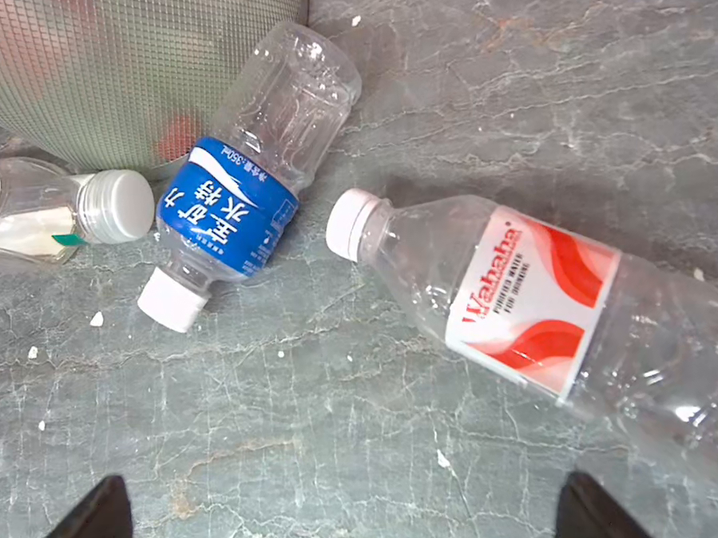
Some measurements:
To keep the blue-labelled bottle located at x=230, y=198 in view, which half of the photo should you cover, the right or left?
right
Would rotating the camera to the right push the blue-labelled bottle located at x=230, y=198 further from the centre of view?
yes
